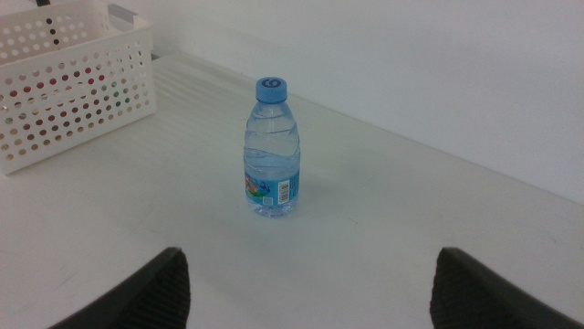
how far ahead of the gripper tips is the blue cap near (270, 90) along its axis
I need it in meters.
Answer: 0.303 m
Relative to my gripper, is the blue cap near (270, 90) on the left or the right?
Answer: left
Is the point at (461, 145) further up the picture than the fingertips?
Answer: yes
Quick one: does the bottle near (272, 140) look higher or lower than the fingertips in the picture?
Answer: higher
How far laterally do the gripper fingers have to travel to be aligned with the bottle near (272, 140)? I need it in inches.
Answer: left 1.1 in
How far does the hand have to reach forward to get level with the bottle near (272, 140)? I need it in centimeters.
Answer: 30.9 cm
